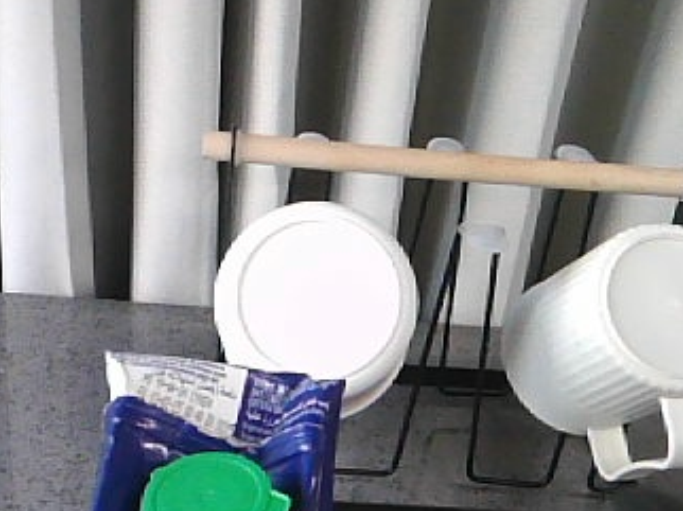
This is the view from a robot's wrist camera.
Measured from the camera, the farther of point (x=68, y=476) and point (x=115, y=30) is point (x=115, y=30).
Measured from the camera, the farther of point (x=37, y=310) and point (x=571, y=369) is point (x=37, y=310).
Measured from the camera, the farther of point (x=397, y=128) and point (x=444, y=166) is point (x=397, y=128).
